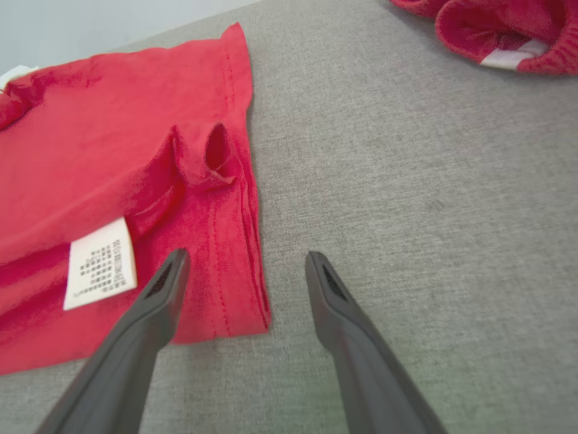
Kindly provide the distance between point (465, 253) and point (412, 90). Report lengths in centimeters.
Around 9.1 centimetres.
Kindly provide the distance between point (360, 286) and point (484, 25). Report lengths in centimeters.
Around 15.0 centimetres.
Kindly provide the distance between point (144, 349) and point (155, 96). Report lengths in centimeters.
Around 16.1 centimetres.
Say the depth of point (412, 90). Report lengths in centimeters.
Around 16.1 centimetres.
